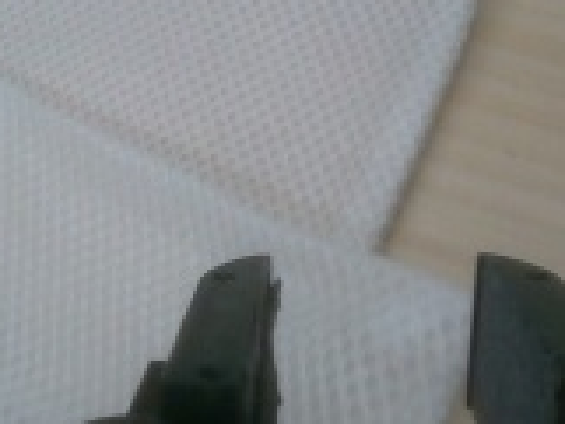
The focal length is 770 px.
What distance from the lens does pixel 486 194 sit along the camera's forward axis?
0.185m

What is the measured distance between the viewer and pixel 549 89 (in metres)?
0.193

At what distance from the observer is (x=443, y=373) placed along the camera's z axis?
6.50 inches

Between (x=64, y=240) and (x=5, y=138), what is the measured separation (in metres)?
0.037

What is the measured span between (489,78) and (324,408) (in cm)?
9.4

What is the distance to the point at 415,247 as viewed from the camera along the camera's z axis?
7.22 inches

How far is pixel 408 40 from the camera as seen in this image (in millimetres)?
201

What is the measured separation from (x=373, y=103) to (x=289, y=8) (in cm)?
3.8

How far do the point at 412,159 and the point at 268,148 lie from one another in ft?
0.120

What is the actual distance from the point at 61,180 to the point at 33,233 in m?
0.016

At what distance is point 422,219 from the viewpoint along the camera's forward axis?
0.186m

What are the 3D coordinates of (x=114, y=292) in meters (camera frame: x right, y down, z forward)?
(-0.042, 0.020, 0.190)

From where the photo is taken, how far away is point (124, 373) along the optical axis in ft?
0.593

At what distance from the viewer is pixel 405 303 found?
0.173m

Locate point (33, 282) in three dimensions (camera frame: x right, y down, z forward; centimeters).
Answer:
(-6.3, 1.8, 19.5)

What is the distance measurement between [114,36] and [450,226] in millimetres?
108

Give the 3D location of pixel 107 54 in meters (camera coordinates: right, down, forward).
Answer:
(-0.049, -0.043, 0.217)

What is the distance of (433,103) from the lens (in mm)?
194
